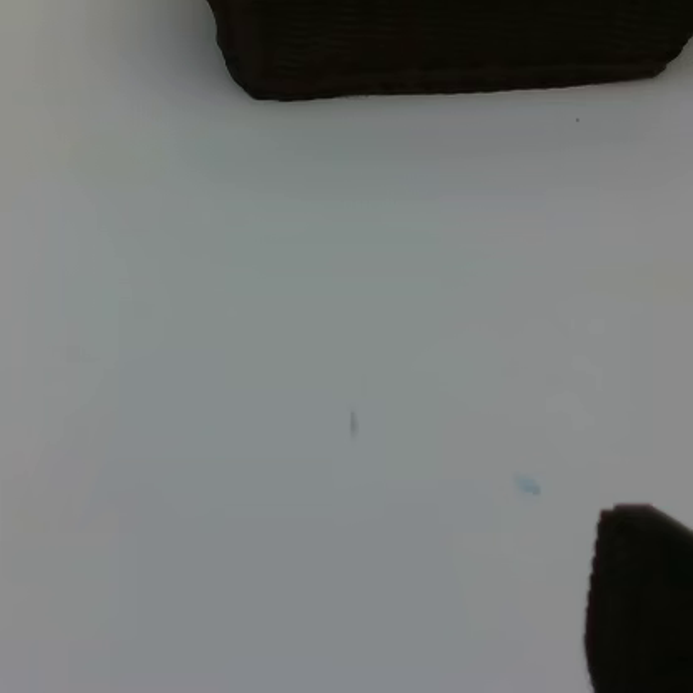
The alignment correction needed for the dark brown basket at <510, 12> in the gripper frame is 0.130 m to the right and 0.011 m up.
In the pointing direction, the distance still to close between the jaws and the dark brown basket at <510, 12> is 0.398 m.
